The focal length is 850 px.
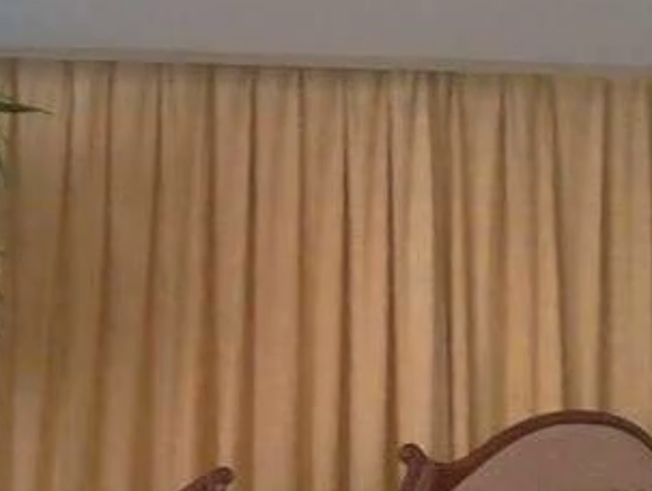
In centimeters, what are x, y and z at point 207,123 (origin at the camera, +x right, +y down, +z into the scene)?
(-43.3, -43.4, 311.3)

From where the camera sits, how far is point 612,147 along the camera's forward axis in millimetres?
3266

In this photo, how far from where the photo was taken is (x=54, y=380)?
286.8 centimetres

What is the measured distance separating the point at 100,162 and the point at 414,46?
1158 mm

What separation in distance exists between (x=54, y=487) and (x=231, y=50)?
5.294ft

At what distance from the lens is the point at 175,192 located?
304.7 cm

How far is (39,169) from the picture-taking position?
3015 millimetres

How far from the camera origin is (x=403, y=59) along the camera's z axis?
307.7 cm

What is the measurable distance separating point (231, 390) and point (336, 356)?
1.274 ft

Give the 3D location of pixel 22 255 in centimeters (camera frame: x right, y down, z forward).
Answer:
(-107.4, 3.3, 294.3)

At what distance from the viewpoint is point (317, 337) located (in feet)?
9.76

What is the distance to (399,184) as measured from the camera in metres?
3.11

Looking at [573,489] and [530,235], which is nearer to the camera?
[573,489]

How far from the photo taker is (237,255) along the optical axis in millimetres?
3013

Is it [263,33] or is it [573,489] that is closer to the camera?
[573,489]

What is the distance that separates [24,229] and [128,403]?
72.1cm

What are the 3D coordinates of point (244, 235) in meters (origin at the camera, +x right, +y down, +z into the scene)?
(-0.296, -0.031, 3.032)

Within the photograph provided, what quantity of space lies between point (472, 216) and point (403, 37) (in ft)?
2.28

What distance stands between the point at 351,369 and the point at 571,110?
127.3 centimetres

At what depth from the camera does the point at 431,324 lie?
9.788 ft
